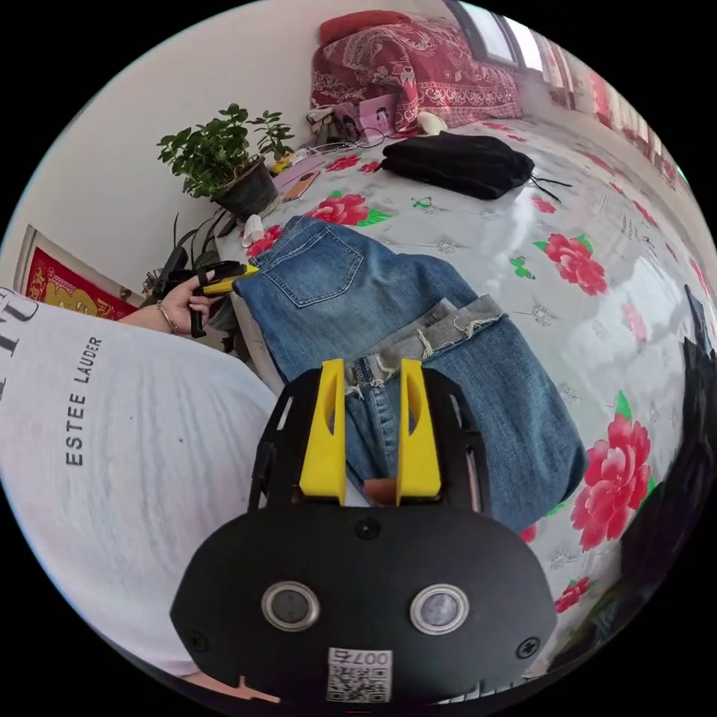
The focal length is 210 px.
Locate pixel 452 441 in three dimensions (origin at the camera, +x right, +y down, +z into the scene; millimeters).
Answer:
(35, 28, 70)

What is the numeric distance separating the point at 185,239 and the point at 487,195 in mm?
1224

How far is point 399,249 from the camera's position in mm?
393

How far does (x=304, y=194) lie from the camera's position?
0.614 meters

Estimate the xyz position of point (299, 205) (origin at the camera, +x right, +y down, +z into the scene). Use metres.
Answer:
(-0.197, -0.552, 0.590)

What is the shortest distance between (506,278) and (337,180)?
2.194ft

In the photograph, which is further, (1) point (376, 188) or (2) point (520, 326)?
(1) point (376, 188)

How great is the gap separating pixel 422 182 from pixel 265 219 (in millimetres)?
576

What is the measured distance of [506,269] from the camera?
1.004ft

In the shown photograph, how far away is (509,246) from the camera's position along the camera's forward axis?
31.4 centimetres

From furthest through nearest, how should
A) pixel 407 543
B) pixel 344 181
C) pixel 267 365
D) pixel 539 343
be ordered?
pixel 344 181, pixel 267 365, pixel 539 343, pixel 407 543

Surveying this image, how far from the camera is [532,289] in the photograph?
0.280 meters

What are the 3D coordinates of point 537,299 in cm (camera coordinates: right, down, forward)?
(31.2, -11.3, 27.2)

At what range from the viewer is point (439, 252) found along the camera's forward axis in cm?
35.9

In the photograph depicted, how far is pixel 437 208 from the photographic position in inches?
15.68

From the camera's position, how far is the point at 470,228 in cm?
35.4

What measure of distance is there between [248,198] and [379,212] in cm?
50.3

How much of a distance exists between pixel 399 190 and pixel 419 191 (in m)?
0.059

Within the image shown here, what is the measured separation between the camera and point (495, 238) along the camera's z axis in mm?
330

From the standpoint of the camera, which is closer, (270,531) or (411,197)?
(270,531)

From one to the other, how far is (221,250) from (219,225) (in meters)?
0.386

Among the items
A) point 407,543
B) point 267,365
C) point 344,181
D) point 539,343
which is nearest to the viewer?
point 407,543

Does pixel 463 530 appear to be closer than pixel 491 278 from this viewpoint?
Yes
